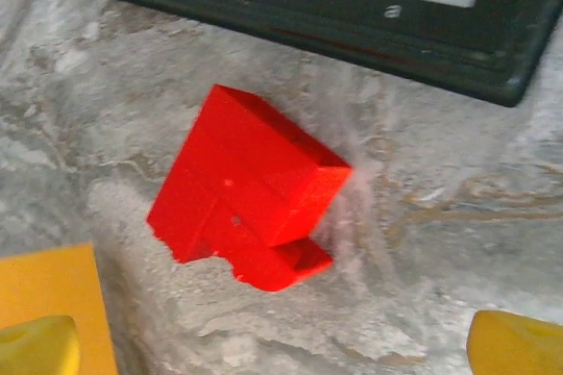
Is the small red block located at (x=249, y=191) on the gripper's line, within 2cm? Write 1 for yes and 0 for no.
1

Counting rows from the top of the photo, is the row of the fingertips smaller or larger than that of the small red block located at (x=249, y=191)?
larger

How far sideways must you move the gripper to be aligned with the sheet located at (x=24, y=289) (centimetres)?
12.7cm to the left

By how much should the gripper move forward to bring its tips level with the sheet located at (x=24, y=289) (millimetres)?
95mm

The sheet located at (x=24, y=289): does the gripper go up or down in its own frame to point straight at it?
down

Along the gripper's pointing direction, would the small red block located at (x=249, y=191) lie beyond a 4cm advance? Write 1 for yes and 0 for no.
1

